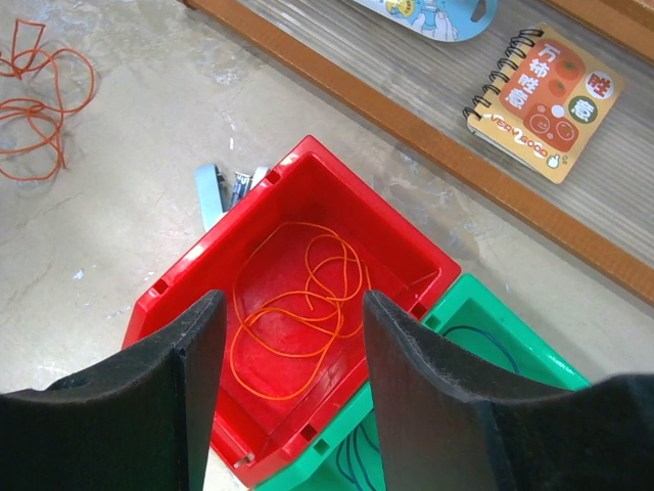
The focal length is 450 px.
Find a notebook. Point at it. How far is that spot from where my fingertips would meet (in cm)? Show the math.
Where the fingertips would meet: pixel (293, 298), depth ≈ 15.0 cm
Notebook: pixel (541, 107), depth ≈ 31.9 cm
Forward = object depth − fingertip depth = 31.9 − 15.0 = 16.9 cm
Right of the fingertips ≈ 17.7 cm
Down from the fingertips ≈ -12.0 cm
Straight-line distance = √(forward² + right² + down²) = √(16.9² + 17.7² + (-12.0)²) = 27.3 cm
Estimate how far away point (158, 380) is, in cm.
7.9
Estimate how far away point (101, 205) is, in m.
0.339
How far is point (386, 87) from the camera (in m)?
0.350
